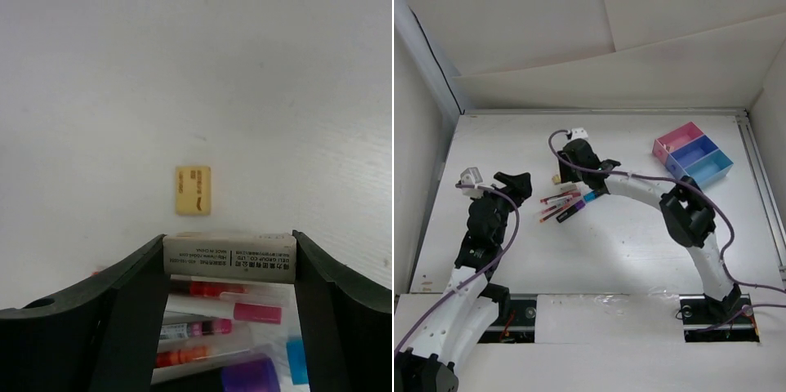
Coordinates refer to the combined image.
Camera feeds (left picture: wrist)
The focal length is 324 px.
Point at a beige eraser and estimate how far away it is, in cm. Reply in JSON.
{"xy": [193, 191], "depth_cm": 21.1}
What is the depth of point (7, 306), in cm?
24.9
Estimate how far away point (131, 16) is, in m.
0.239
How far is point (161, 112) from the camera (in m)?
0.231
